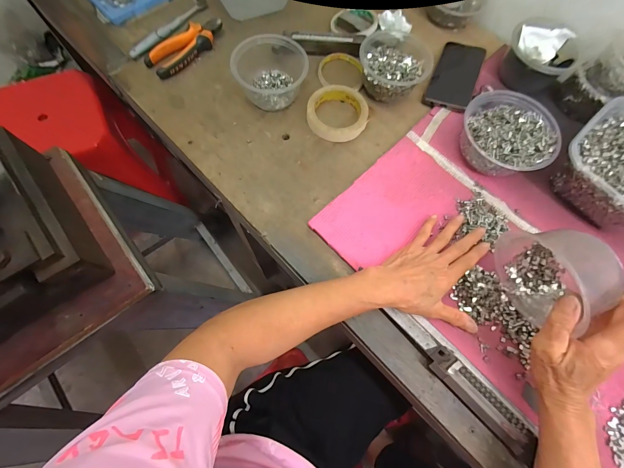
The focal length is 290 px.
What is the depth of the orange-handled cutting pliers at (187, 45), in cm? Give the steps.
Edge pixels: (147, 67), (220, 19)
Real size across the view ≈ 15.2 cm
Size in the image = √((220 − 147)² + (67 − 19)²) = 87 px
Distance from the camera = focal length × real size ÷ size in the image = 290 × 15.2 ÷ 87 = 50.7 cm
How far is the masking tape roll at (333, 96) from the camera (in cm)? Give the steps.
Edge pixels: (306, 113), (368, 113)
Real size across the view ≈ 10.2 cm
Size in the image = 368 − 306 = 62 px
Distance from the camera = focal length × real size ÷ size in the image = 290 × 10.2 ÷ 62 = 47.7 cm
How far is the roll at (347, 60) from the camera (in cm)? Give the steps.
Edge pixels: (317, 72), (362, 72)
Real size across the view ≈ 8.0 cm
Size in the image = 362 − 317 = 45 px
Distance from the camera = focal length × real size ÷ size in the image = 290 × 8.0 ÷ 45 = 51.6 cm
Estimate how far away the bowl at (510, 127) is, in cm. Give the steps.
Edge pixels: (460, 137), (561, 137)
Real size across the view ≈ 15.5 cm
Size in the image = 561 − 460 = 101 px
Distance from the camera = focal length × real size ÷ size in the image = 290 × 15.5 ÷ 101 = 44.5 cm
